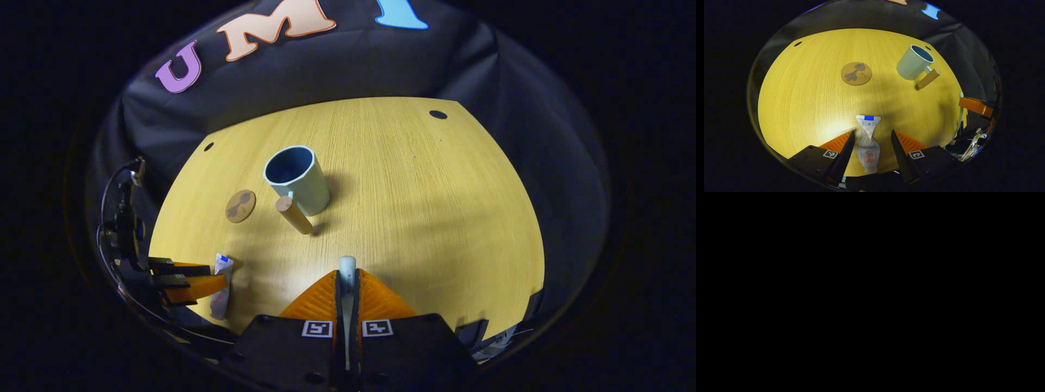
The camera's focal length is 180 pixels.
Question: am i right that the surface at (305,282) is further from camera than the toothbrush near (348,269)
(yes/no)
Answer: Yes.

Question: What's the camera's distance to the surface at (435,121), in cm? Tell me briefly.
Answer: 39.6 cm.

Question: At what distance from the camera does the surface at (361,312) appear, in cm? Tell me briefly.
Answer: It's roughly 7.7 cm from the lens.

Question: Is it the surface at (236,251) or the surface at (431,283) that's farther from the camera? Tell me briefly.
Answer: Farther: the surface at (236,251)

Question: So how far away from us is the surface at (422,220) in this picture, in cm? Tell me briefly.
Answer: Roughly 25.6 cm.

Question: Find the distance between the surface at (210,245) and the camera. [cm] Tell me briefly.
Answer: That's 28.3 cm.

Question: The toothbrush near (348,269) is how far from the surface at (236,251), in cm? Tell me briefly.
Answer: That's roughly 25.7 cm.

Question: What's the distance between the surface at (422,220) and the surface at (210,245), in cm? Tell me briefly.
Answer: 42.8 cm or so.

